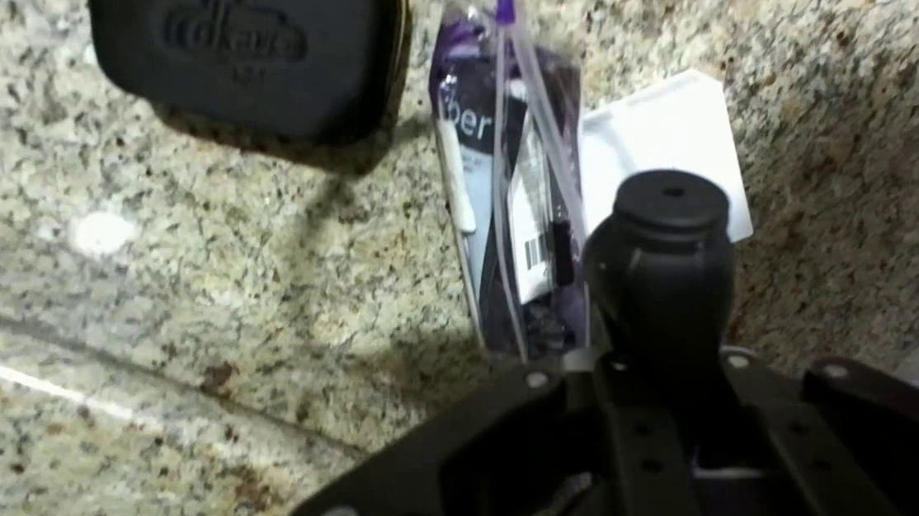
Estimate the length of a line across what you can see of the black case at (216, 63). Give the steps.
Actual size ~ 13.7 cm
Edge pixels: (99, 63), (397, 63)
Size in pixels = 397 - 99 = 298 px
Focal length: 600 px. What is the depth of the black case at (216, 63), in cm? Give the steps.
Distance from the camera = focal length * actual size / size in pixels = 600 * 13.7 / 298 = 27.6 cm
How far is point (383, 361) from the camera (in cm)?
44.5
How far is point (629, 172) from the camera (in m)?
0.348
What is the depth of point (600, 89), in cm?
36.8
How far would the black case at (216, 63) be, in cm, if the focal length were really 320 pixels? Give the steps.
Distance from the camera = focal length * actual size / size in pixels = 320 * 13.7 / 298 = 14.7 cm
